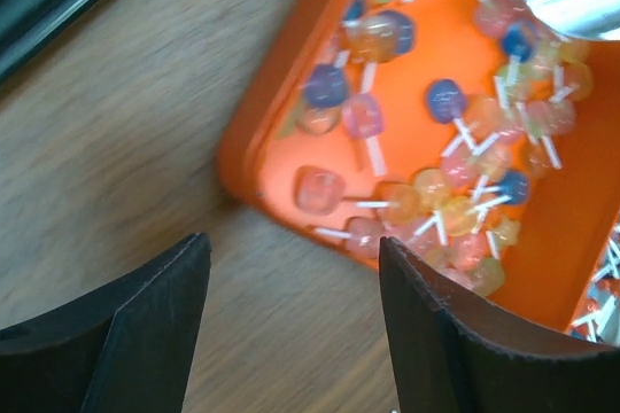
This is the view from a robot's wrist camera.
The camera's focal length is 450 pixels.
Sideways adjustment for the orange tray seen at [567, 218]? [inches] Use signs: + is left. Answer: -5.8
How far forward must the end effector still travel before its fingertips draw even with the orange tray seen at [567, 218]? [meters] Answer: 0.064
